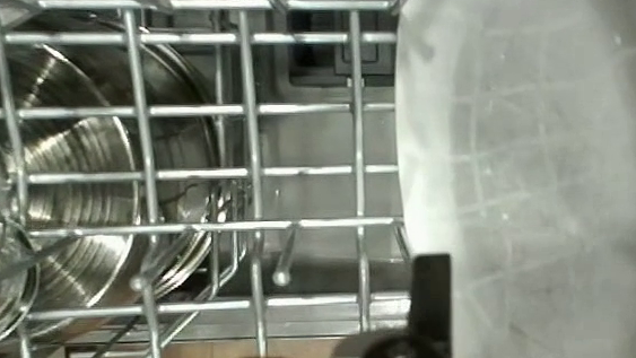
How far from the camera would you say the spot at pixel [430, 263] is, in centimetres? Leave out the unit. 15.4
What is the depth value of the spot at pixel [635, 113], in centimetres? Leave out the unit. 17.4
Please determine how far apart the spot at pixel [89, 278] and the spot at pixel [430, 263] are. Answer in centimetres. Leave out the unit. 42.8
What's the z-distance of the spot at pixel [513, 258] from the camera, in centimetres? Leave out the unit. 26.1
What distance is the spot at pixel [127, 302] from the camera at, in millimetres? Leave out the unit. 565
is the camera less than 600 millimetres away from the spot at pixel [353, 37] yes
